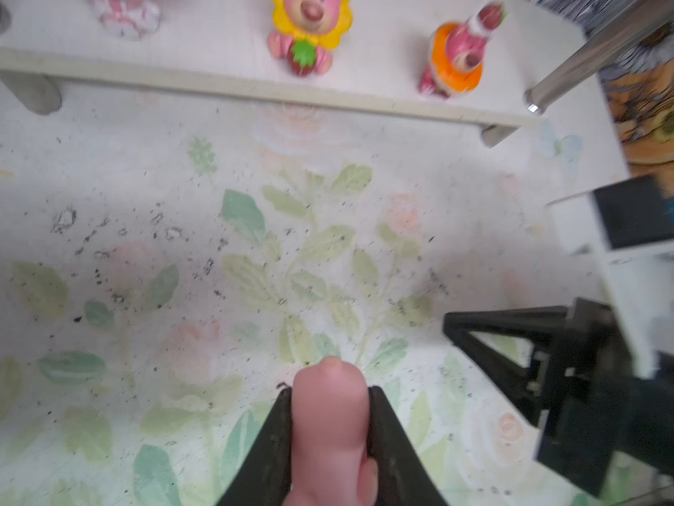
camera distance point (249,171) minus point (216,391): 4.6 cm
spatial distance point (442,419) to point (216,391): 19.8 cm
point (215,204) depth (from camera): 23.8 cm
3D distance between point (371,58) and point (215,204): 18.3 cm
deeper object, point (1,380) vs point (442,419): point (442,419)
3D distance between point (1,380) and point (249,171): 20.6 cm
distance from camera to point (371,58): 24.9 cm
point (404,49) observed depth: 26.6 cm
